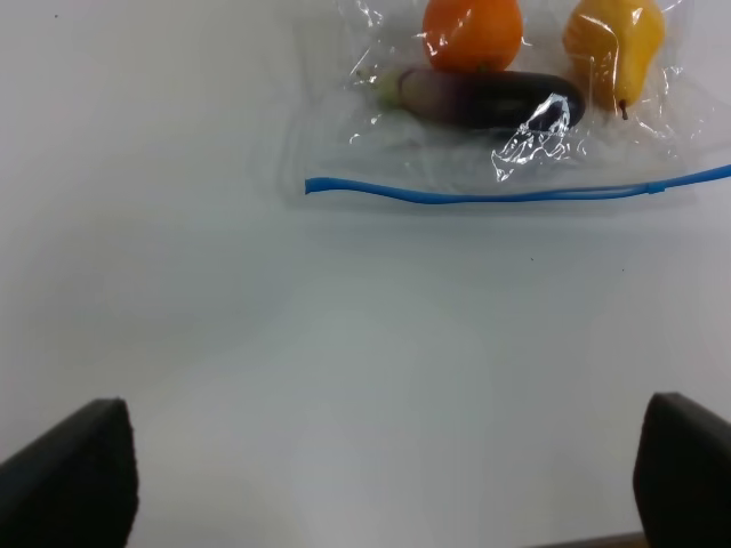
[request] From the camera's view, to reach the blue zip strip, which way must the dark eggplant travel horizontally?
[reply] left
[request] To get the blue zip strip over to the bag at pixel (569, 151), would it have to go right or left in the image?
[reply] right
[request] Horizontally in the photo, is the path from the yellow pear to the blue zip strip to the right or to the left?
[reply] left
[request] In this gripper camera view, is the dark eggplant narrow enough to fit between fingers that open to 2 centimetres?
[reply] no
[request] quick one: in the image, would the bag at pixel (569, 151) go down or up to get to the yellow pear?
[reply] up
[request] The blue zip strip doesn't move. Which direction in the frame, up or down, does the yellow pear have to travel to reach it?
[reply] down
